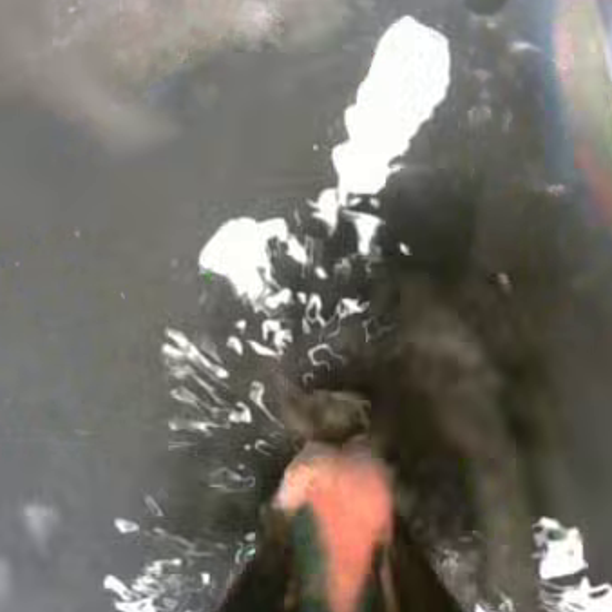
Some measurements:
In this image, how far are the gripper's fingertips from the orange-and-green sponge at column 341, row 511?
roughly 12 mm
